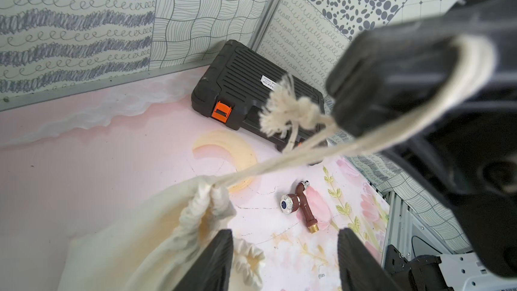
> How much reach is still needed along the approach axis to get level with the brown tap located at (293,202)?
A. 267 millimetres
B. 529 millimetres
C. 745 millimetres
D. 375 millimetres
A. 267 millimetres
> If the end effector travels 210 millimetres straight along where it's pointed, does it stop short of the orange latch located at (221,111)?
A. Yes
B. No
A. Yes
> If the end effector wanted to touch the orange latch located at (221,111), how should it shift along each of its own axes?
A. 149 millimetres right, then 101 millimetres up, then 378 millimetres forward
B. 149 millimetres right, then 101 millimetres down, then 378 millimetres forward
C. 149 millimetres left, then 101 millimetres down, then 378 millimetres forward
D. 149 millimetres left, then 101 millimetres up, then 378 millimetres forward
C. 149 millimetres left, then 101 millimetres down, then 378 millimetres forward
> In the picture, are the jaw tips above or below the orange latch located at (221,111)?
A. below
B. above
A. below
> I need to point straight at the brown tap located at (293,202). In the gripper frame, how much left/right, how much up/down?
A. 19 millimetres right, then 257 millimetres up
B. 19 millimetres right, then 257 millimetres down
B. 19 millimetres right, then 257 millimetres down
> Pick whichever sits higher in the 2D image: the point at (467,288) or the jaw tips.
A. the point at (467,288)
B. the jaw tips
B. the jaw tips
